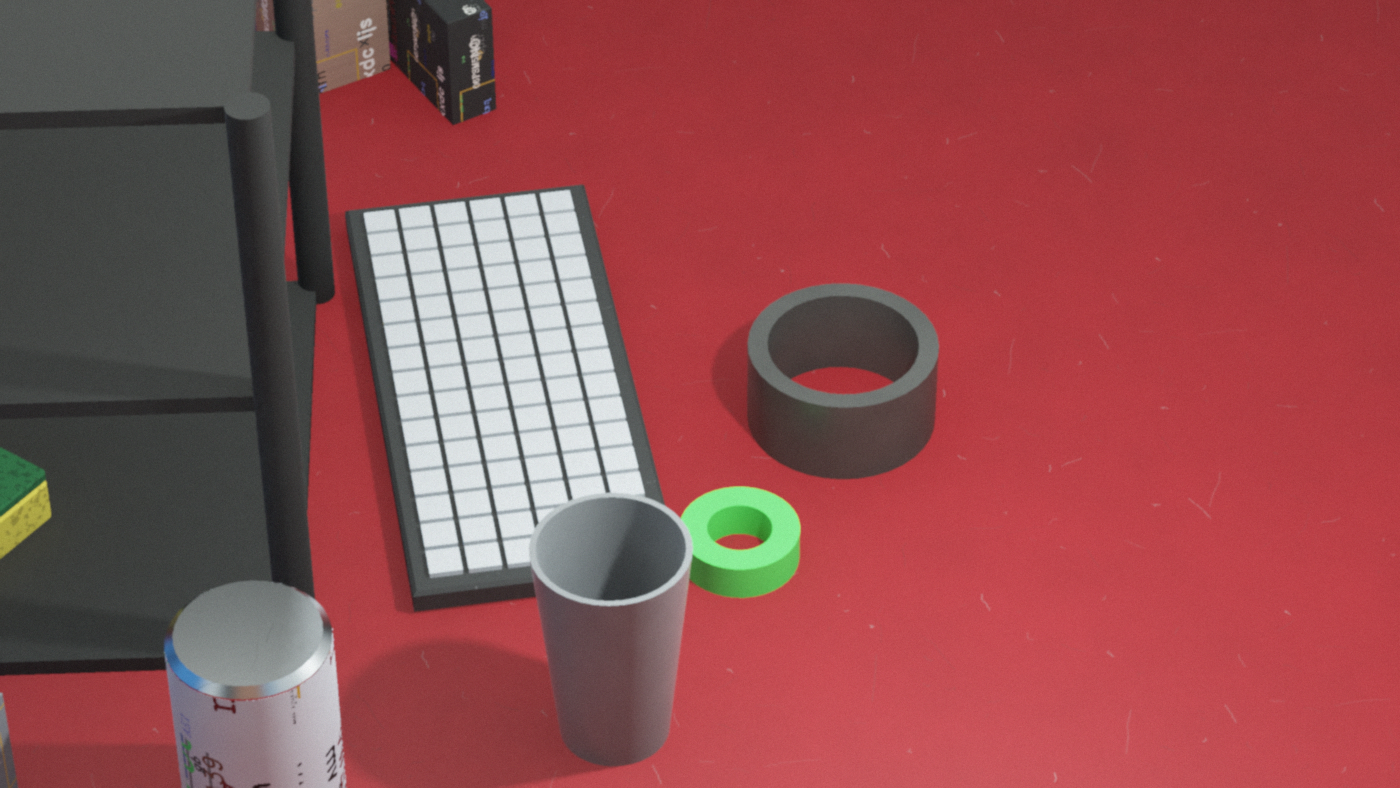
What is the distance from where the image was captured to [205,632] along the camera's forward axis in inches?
68.31

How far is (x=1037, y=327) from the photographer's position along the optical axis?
206.0cm

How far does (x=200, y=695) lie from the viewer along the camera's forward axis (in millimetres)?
1715

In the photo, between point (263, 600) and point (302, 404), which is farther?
point (302, 404)

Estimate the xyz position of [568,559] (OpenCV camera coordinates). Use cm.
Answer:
(-6.0, 7.6, 180.5)

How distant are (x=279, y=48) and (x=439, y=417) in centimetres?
20.1

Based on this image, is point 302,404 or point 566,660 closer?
point 566,660

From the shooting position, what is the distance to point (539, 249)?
2.08m

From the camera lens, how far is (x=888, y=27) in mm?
2260

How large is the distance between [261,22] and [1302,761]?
29.10 inches

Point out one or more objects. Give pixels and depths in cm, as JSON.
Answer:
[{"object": "box", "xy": [446, 53], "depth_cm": 216.1}, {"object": "cup", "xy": [612, 620], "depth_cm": 174.8}]

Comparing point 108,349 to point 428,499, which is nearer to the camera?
point 108,349

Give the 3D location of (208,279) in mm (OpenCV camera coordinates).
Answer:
(-227, -53, 1823)

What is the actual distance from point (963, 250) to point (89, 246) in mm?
503

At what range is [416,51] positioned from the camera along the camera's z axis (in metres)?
2.20

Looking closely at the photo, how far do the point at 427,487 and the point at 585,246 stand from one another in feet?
0.67

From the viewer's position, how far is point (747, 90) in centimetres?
221.6

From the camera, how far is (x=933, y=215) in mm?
2131
